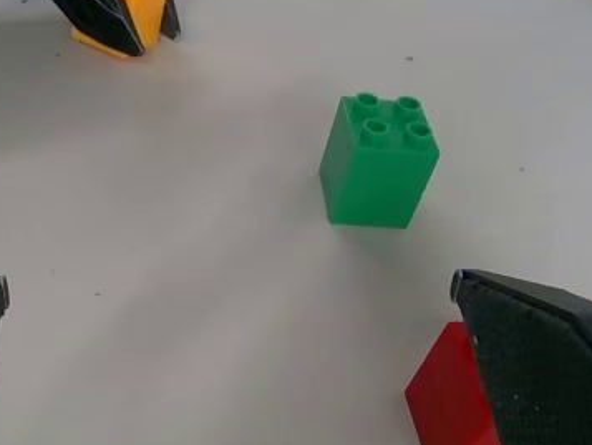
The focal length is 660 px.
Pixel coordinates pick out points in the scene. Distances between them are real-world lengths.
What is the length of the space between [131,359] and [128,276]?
0.03m

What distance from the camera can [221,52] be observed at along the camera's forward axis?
1.075 ft

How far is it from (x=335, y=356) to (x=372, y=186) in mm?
66

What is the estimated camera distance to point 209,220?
9.67 inches

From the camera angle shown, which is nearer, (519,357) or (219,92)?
(519,357)

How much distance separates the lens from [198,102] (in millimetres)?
296

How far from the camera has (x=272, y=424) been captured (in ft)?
0.63

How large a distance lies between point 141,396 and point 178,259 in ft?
0.18

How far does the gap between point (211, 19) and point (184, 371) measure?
0.705ft

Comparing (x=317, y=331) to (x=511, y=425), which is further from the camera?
(x=317, y=331)

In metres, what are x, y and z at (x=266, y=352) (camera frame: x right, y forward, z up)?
(-0.010, 0.209, -0.041)

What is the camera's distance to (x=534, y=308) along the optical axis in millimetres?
89

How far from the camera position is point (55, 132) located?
263 mm

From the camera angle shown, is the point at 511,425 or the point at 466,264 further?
the point at 466,264

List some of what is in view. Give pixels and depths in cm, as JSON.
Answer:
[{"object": "green cube", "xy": [380, 160], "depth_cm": 23.8}]

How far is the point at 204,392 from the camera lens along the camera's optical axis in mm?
195

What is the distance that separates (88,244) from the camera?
8.89 inches

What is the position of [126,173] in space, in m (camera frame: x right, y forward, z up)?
(-0.067, 0.255, 0.020)
